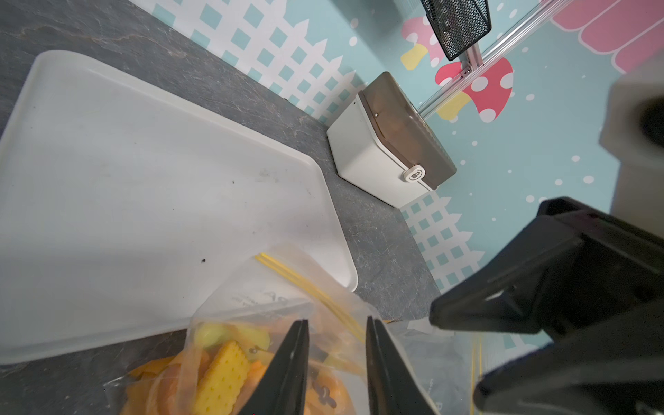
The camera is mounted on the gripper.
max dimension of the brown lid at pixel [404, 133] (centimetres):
33
